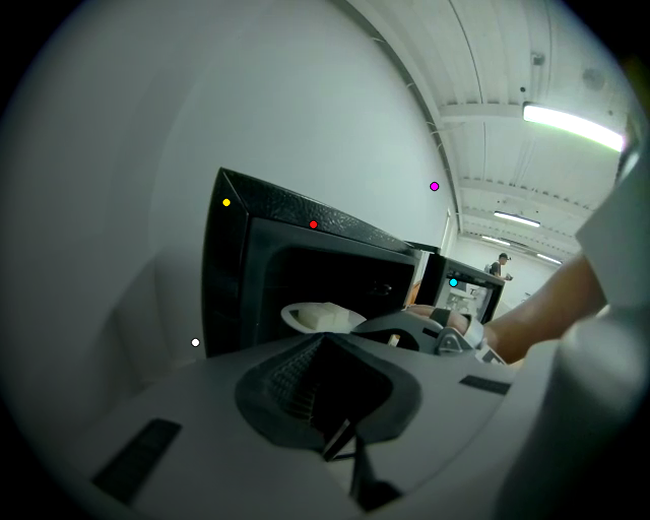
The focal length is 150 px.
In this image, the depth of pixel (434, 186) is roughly 174cm.
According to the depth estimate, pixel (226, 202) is 6cm from the camera.
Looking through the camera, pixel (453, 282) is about 30cm away.
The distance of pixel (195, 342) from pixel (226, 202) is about 63cm.
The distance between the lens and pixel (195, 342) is 41cm.
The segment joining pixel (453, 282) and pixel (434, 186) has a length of 216cm.
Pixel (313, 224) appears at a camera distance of 10cm.
